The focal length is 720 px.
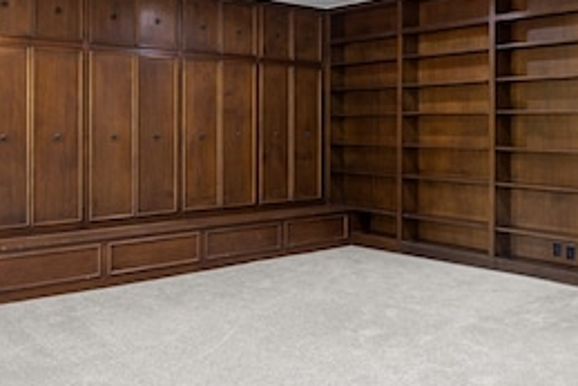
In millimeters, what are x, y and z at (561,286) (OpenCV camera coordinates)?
(2130, 720, 5605)

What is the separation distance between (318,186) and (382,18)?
6.28 feet

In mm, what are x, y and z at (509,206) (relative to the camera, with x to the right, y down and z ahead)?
(1970, 108, 6351)

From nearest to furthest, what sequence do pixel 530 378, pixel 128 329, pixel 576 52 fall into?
pixel 530 378 → pixel 128 329 → pixel 576 52

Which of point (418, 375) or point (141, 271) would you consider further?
point (141, 271)

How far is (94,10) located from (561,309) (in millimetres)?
4346

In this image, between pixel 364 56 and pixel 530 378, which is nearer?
pixel 530 378

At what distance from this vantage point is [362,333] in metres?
4.39

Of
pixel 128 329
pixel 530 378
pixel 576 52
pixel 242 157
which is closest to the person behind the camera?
pixel 530 378

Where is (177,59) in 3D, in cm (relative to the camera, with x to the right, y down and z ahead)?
(-101, -124, 655)

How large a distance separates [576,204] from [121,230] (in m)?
3.71

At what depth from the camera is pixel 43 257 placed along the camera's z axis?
5.39 m

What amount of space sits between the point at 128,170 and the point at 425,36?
3.11 metres

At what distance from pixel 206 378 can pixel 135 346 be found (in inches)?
27.5

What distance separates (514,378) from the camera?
11.8ft

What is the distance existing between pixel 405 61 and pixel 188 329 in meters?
3.73

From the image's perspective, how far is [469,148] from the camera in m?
6.57

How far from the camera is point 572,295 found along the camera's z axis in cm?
531

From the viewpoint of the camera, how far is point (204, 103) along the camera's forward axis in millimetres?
6769

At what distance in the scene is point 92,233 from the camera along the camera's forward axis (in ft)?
18.7

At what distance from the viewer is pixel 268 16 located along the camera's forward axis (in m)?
7.23

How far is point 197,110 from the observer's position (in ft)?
22.1
